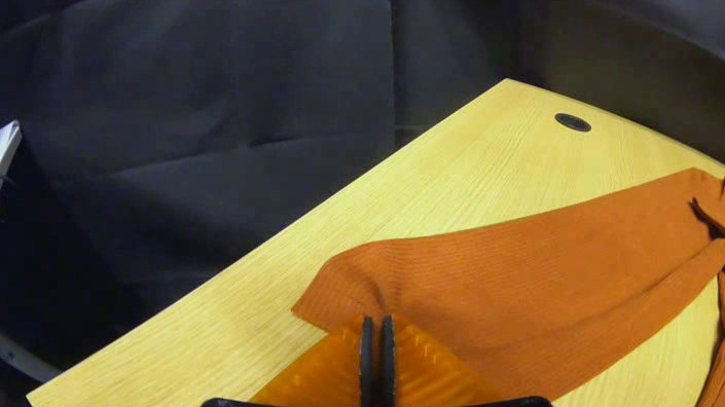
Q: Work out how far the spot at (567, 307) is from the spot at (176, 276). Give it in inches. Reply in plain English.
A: Roughly 27.6 inches.
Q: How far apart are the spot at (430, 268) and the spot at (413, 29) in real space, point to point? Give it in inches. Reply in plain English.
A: That's roughly 18.5 inches.
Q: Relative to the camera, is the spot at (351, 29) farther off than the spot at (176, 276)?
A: nope
